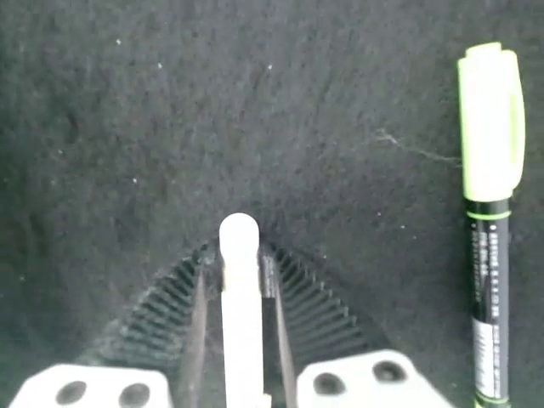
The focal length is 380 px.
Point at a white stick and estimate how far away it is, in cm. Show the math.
Pixel: (239, 229)
Opposite edges: (222, 311), (261, 310)
Apparent size = √((261 − 222)² + (311 − 310)²) = 39 px
True size ≈ 1.2 cm
Distance = focal length × true size / apparent size = 380 × 1.2 / 39 = 11.7 cm
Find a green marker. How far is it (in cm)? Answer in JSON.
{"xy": [490, 84], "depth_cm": 10.1}
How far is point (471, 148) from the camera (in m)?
0.106
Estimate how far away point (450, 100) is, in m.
0.109
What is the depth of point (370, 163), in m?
0.115
